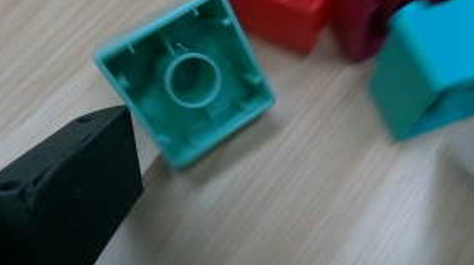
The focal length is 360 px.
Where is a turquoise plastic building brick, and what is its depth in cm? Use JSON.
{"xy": [179, 68], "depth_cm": 9.1}
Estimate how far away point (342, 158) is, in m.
0.099
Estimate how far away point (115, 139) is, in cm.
7.4
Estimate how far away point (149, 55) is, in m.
0.091
